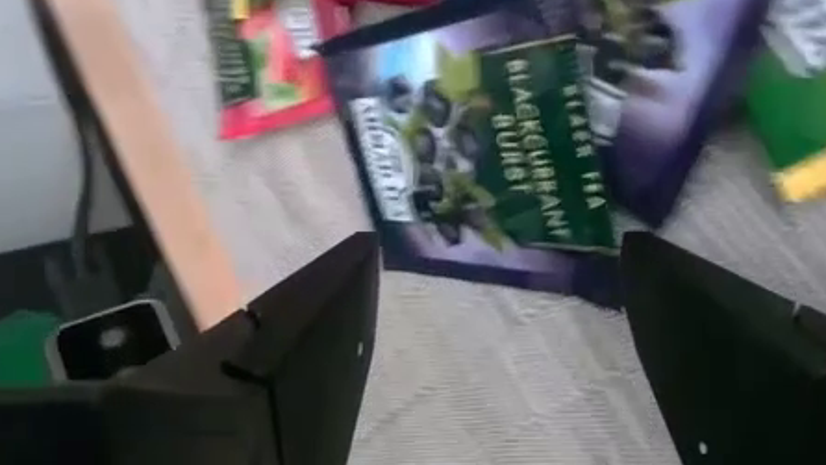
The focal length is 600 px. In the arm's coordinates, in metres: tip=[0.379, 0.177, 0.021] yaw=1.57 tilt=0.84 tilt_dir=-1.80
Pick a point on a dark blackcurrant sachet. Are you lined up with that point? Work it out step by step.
Dark blackcurrant sachet: pixel (488, 141)
Going straight down, the gripper lands at: (552, 240)
Offset right in the picture ≈ -0.015 m
Offset up in the picture ≈ 0.018 m
Picture right, in the arm's axes = (cos(yaw), sin(yaw)) = (cos(1.57), sin(1.57)) = (0.001, 1.000)
Picture up, in the arm's axes = (-sin(yaw), cos(yaw)) = (-1.000, 0.001)
Move = offset right · picture right + offset up · picture up = -0.015 · (0.001, 1.000) + 0.018 · (-1.000, 0.001) = (-0.018, -0.015) m
New position = tip + move = (0.379, 0.177) + (-0.018, -0.015) = (0.361, 0.162) m
Distance to move = √((-0.018)² + (-0.015)²) = 0.023 m
Lined up (within 0.02 m)? 0.023 ≥ 0.02, so no
